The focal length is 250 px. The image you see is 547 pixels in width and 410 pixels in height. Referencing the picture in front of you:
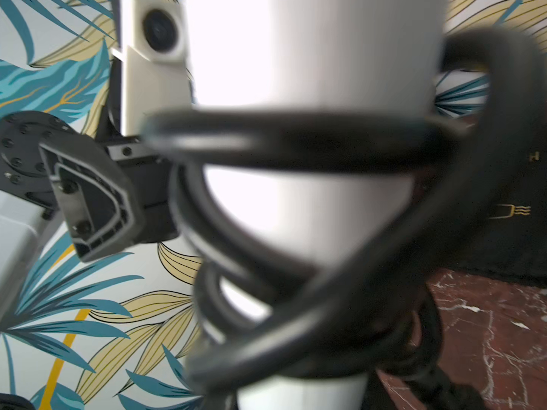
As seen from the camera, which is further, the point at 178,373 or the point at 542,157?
the point at 178,373

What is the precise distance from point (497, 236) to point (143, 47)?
46.0 centimetres

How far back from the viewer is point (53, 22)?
537 mm

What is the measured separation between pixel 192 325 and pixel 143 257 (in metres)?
0.19

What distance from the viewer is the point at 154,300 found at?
586 millimetres

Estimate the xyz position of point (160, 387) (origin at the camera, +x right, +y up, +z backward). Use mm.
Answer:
(-243, -372, -579)

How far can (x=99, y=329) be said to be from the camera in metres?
0.54

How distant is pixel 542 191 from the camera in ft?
1.04

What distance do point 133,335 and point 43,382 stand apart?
0.14m

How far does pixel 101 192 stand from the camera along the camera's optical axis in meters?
0.14

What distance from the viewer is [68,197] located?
144mm

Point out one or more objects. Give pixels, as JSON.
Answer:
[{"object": "black cord", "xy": [293, 139]}]

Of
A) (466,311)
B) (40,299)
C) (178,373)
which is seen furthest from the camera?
(178,373)

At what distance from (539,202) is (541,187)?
2.3cm

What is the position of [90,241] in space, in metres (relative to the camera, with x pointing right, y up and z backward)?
(-0.095, -0.018, -0.143)

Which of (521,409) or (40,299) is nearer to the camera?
(521,409)

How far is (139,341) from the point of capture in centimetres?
56.7

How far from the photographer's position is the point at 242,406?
6.5 cm
